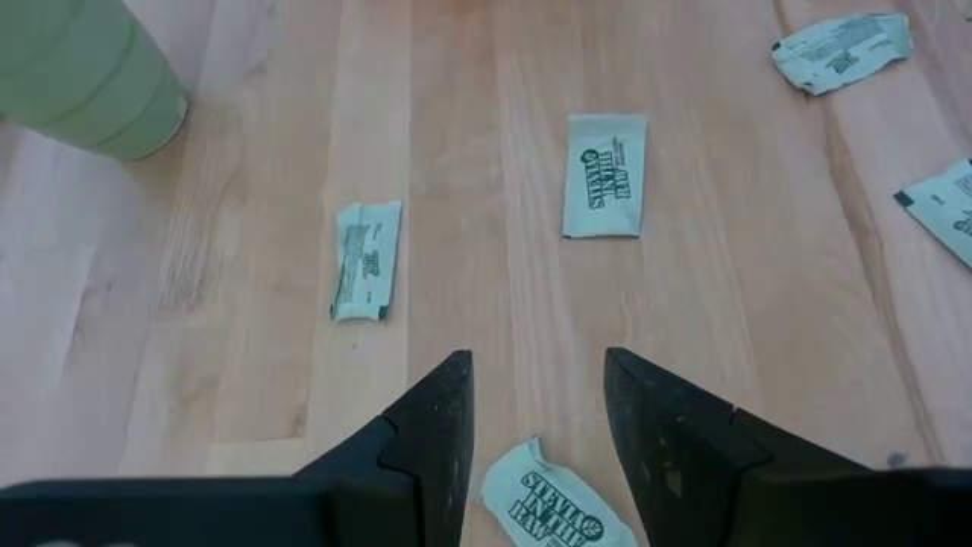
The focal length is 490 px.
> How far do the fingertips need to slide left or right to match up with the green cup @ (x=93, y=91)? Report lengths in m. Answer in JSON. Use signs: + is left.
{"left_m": 0.206}
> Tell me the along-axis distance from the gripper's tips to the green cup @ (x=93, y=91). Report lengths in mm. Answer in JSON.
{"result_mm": 159}
